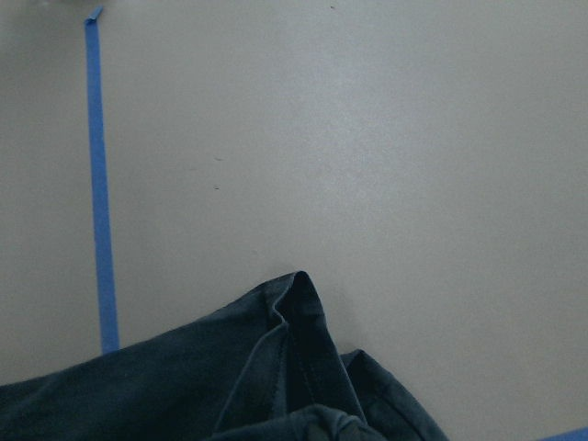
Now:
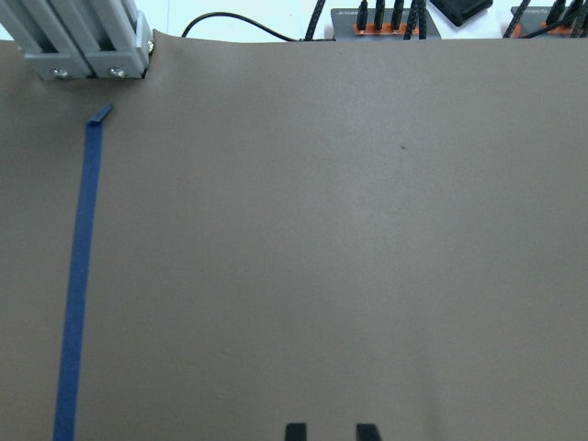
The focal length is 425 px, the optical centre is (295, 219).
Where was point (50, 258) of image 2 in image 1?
[72, 116]
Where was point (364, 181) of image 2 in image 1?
[308, 33]
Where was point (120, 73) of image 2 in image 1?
out of view
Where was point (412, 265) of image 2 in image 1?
[354, 83]
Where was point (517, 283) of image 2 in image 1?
[436, 84]
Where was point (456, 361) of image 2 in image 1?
[397, 141]
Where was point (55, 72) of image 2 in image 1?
out of view
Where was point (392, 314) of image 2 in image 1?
[344, 117]
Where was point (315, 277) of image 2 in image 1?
[281, 101]
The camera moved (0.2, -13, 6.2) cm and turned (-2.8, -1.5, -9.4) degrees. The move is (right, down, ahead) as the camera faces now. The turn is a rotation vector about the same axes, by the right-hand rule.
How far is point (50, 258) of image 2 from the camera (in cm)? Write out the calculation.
Match in image 1: (72, 116)
Lens distortion: small
Corrected for the turn = (72, 116) rotated by (2.8, 1.5, 9.4) degrees = (104, 61)
Disparity in y = 61 − 258 = -197 px
Pixels from centre = 61 − 219 = -158 px
Depth = (focal length × move down − pixels from centre × move ahead) ÷ disparity = (425 × (-13) − (-158) × 6.2) ÷ (-197) = (-5525 − (-979.6)) ÷ (-197) = -4545.4 ÷ (-197) = 23.1 cm
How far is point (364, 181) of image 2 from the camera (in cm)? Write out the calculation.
Match in image 1: (308, 33)
Lens distortion: small
Corrected for the turn = (308, 33) rotated by (2.8, 1.5, 9.4) degrees = (352, 13)
Disparity in y = 13 − 181 = -168 px
Pixels from centre = 13 − 219 = -206 px
Depth = (focal length × move down − pixels from centre × move ahead) ÷ disparity = (425 × (-13) − (-206) × 6.2) ÷ (-168) = (-5525 − (-1277.2)) ÷ (-168) = -4247.8 ÷ (-168) = 25.3 cm
